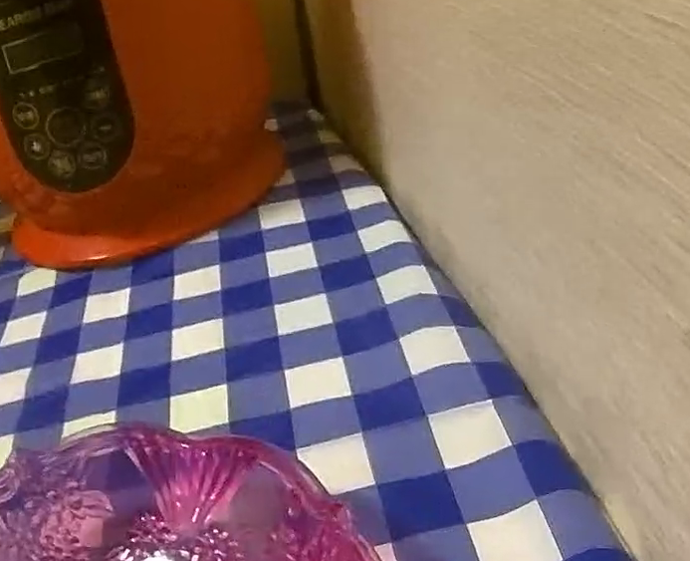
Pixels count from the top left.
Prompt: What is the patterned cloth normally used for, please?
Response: Covering and protecting a table

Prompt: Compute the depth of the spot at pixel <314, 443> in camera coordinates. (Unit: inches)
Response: 11.9 inches

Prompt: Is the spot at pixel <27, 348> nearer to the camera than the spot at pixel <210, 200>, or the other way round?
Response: the spot at pixel <27, 348>

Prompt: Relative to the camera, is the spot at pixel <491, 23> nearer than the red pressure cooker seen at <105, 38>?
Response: yes

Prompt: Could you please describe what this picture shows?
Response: An orange appliance with a dark control panel and a shiny pink, see-through dish are on a blue and white checked cloth beside a pale wall or panel.

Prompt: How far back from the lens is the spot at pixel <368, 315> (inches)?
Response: 14.6 inches

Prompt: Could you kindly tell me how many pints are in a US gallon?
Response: Eight pints

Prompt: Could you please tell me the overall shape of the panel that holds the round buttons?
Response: A long, rounded oval

